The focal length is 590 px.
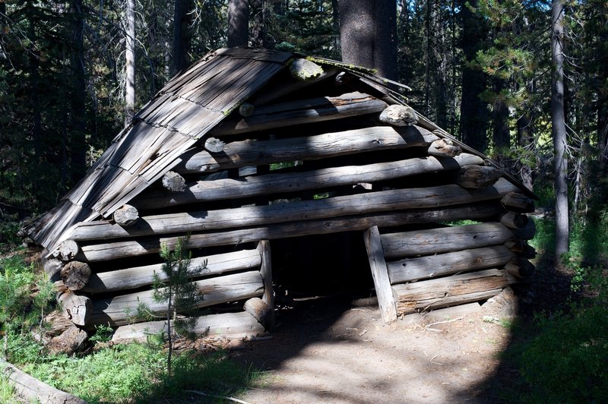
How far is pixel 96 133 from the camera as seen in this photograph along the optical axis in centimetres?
1630

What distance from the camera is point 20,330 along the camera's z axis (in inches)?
279

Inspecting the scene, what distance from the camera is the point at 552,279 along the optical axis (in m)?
10.2

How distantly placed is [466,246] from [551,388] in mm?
3941

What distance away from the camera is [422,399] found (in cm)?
594

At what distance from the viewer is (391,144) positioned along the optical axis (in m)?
7.95

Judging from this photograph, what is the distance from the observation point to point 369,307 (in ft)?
28.6

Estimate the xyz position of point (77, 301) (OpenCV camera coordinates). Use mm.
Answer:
(-2572, 1137, 6750)

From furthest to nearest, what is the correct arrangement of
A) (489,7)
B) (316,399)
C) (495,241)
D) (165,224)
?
(489,7) > (495,241) > (165,224) > (316,399)

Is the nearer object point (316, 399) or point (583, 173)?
point (316, 399)

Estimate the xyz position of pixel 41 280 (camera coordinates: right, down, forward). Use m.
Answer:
(-3.22, 0.96, 7.27)

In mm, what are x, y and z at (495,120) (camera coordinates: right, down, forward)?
(5124, -2190, 15906)

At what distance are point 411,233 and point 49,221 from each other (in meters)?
5.16

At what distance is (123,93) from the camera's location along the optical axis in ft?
63.1

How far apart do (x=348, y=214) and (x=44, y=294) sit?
386 cm

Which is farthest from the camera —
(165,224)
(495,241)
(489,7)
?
(489,7)

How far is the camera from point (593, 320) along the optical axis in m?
4.81

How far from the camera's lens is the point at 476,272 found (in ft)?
28.0

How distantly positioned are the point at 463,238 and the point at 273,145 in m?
3.05

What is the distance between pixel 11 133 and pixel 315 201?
27.7 feet

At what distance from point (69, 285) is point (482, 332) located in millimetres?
5104

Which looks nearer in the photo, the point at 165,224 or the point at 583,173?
the point at 165,224

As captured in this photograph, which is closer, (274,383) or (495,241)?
(274,383)
